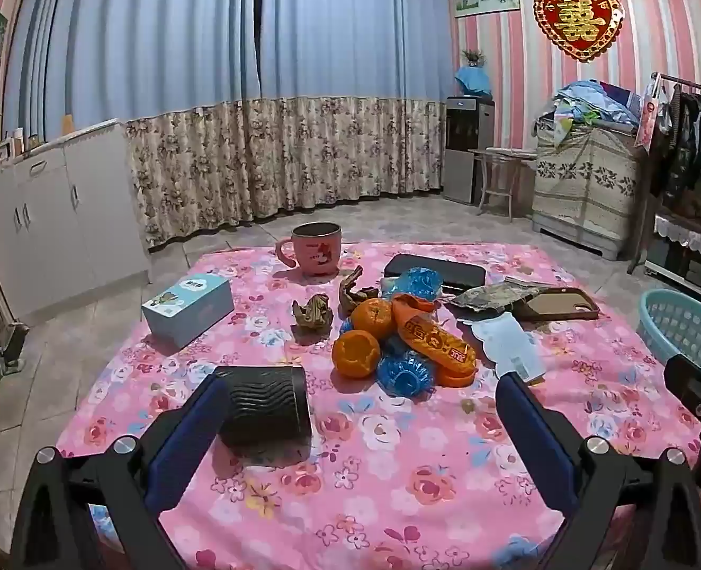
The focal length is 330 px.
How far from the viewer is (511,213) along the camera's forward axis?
250.7 cm

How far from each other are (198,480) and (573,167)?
242.5 centimetres

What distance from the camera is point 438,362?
299 millimetres

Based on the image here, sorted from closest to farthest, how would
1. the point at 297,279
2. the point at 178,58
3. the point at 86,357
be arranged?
the point at 297,279, the point at 86,357, the point at 178,58

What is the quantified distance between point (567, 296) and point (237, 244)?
2004 millimetres

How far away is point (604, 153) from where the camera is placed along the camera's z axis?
59.15 inches

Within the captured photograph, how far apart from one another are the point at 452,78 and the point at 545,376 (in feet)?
11.083

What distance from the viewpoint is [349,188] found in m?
2.794

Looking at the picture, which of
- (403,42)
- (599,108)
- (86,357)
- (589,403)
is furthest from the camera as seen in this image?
(403,42)

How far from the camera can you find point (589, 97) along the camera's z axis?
4.810 feet

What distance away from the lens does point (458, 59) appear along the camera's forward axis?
2617 mm

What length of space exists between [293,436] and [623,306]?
1.702 meters

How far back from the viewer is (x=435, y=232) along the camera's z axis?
2.134 m

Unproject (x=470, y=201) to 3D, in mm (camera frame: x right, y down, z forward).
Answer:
(1105, -774, 2826)

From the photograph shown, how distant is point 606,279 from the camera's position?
1.466 metres

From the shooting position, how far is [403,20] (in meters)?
2.260

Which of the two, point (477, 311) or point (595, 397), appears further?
point (477, 311)

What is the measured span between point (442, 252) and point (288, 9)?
248.0cm

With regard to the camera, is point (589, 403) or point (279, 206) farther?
point (279, 206)

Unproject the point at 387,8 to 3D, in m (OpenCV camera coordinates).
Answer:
(0.307, -2.480, 2.150)

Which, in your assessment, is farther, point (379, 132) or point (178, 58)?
point (379, 132)

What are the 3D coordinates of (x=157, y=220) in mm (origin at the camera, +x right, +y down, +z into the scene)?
(-1359, -454, 1989)

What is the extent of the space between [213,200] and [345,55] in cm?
158.5
